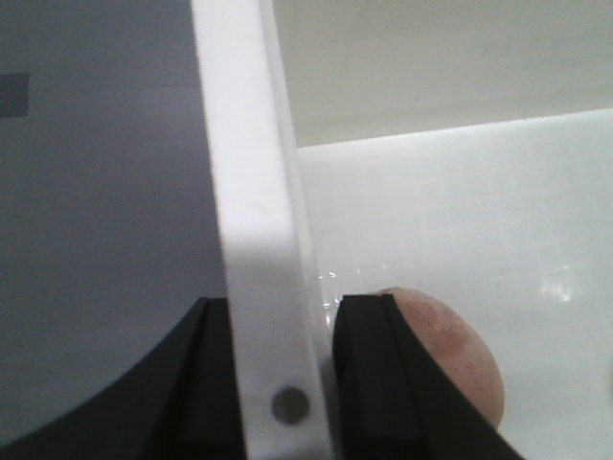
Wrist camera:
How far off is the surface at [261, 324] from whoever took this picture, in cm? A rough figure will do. 8
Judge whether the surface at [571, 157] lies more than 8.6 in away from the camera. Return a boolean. true
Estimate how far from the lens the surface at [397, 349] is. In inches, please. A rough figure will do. 4
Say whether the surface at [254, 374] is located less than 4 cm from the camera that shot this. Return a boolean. false
